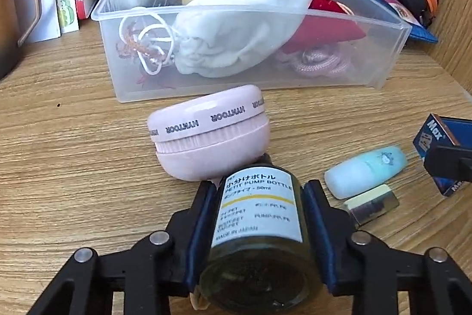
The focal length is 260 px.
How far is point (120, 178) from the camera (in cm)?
13.7
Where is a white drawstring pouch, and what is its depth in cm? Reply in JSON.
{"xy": [219, 41], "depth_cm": 17.1}
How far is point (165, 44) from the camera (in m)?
0.158
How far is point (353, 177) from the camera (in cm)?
15.4
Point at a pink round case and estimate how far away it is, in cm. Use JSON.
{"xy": [208, 137], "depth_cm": 11.0}
